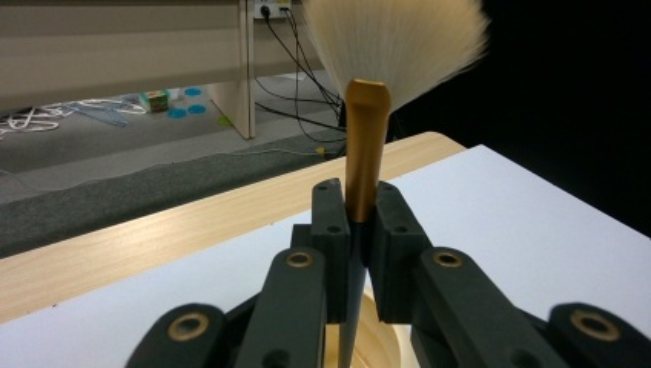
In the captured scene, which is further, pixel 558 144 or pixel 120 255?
pixel 558 144

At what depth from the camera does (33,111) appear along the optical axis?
5.940 feet

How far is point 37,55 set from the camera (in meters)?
1.12

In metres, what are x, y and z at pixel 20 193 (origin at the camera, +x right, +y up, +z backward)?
(-1.218, -0.038, -1.320)

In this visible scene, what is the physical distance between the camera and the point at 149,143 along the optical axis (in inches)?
66.27

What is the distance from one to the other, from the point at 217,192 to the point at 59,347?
122.9 cm

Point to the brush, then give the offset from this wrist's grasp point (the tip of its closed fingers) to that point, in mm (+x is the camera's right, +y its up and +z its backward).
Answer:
[366,144], offset (1, 18, 27)

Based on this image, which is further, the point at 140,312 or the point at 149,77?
the point at 149,77

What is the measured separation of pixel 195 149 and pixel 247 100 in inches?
14.30

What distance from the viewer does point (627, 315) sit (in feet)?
1.04

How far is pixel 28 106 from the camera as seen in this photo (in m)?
1.20

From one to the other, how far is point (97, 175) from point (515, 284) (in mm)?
1641

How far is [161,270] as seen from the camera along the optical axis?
31.1cm

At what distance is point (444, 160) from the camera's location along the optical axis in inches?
20.08

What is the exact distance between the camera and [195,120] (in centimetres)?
190.6

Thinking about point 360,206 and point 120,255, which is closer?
point 360,206

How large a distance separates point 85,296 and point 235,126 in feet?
5.48

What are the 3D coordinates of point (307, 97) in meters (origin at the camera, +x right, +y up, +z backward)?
(-0.120, 0.587, -2.246)
